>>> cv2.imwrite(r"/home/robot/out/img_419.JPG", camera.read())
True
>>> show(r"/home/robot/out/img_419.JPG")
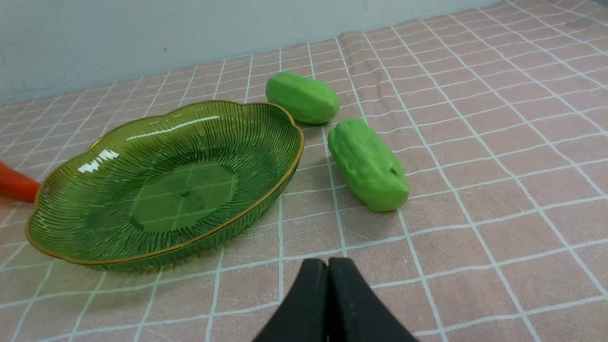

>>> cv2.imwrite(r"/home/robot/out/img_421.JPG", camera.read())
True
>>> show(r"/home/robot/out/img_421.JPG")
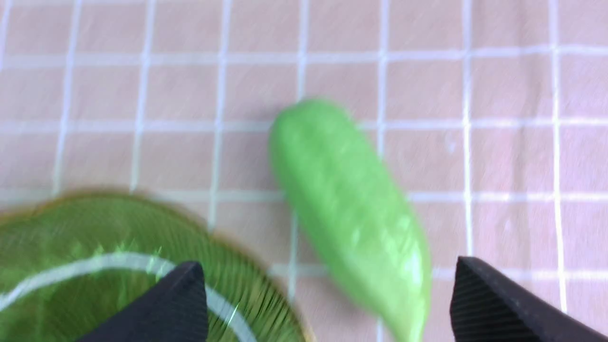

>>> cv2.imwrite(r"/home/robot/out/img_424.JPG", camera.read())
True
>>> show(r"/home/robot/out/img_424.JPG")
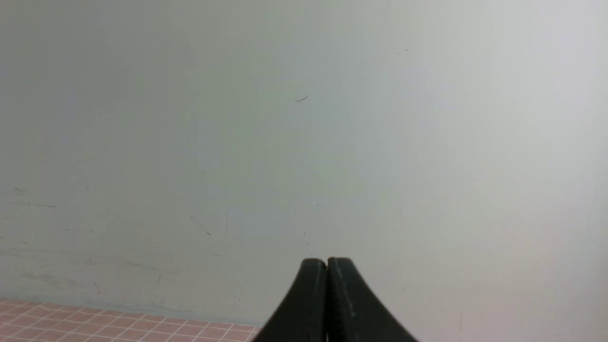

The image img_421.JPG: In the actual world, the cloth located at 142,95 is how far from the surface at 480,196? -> 20.7 cm.
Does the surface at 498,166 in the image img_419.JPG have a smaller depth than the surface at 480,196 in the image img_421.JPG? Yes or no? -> No.
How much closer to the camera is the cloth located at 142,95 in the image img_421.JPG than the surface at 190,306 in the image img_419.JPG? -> 4.3 cm.
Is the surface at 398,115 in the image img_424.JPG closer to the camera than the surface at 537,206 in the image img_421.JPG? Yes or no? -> No.
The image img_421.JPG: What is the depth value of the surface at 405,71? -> 25.0 cm.
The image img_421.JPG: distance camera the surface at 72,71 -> 26.4 cm.
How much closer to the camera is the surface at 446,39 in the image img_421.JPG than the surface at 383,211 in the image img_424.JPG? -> 51.7 cm.
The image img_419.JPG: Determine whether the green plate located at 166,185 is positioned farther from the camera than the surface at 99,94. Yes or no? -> No.
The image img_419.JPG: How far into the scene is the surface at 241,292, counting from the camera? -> 30.8 cm.
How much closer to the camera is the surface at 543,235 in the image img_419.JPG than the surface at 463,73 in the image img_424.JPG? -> 40.4 cm.
